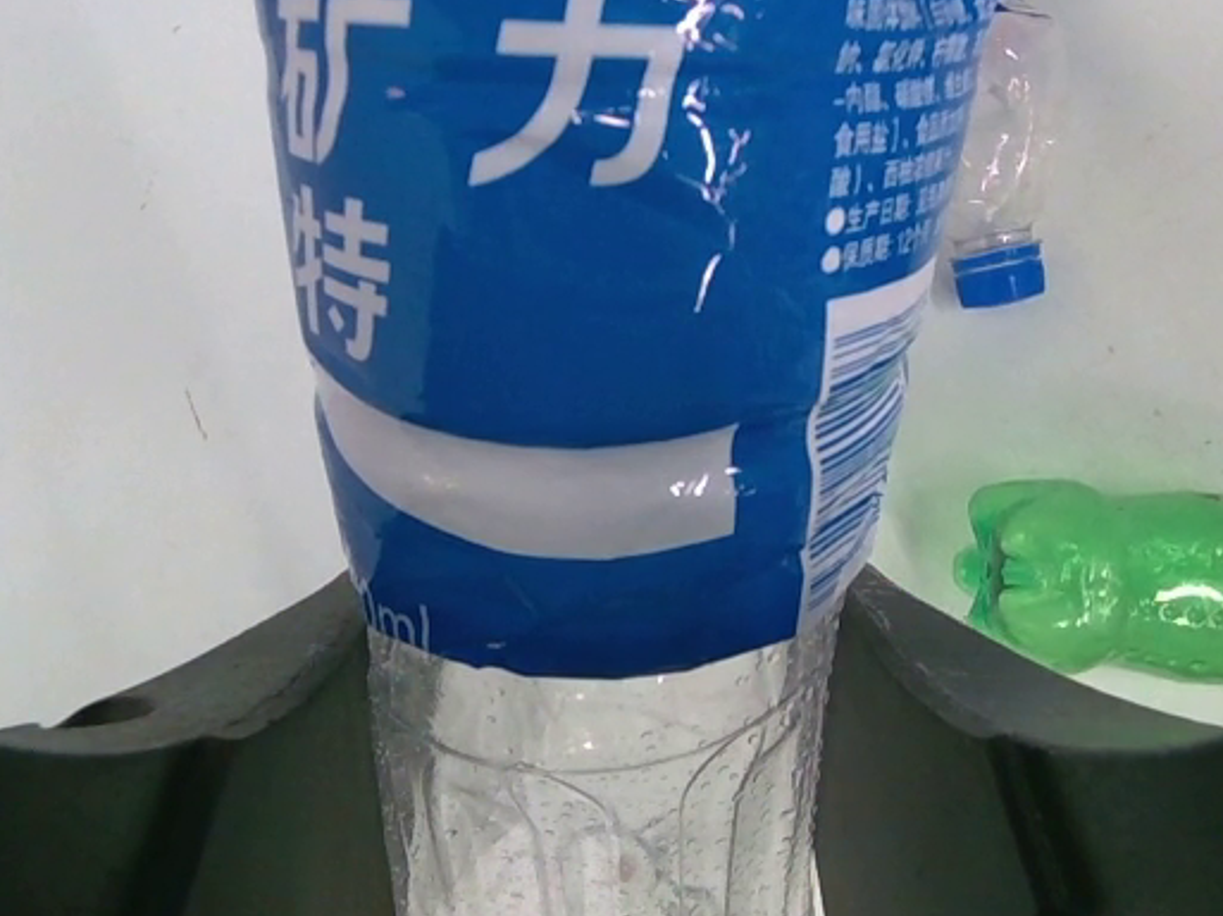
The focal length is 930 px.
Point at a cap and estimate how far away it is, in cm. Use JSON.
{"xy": [992, 277], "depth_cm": 33.5}
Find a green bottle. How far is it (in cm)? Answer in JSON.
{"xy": [1209, 588], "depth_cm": 27.4}
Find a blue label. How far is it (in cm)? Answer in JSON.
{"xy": [623, 108], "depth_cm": 6.4}
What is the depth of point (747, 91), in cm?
6.5
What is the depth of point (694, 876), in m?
0.103
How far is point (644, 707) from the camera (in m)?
0.087
